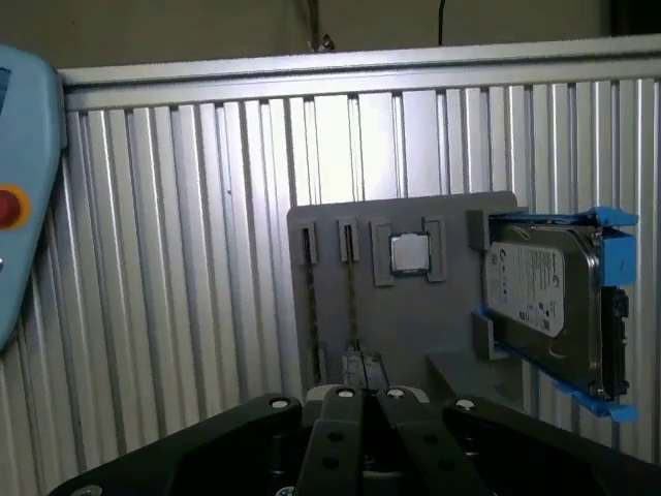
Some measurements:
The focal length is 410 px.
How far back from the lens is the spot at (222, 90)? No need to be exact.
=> 36 cm
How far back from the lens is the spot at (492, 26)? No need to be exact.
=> 108 cm
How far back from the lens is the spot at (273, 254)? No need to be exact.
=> 37 cm
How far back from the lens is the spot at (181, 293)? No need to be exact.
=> 37 cm
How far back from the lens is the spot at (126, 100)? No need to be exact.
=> 35 cm
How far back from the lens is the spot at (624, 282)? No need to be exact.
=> 22 cm
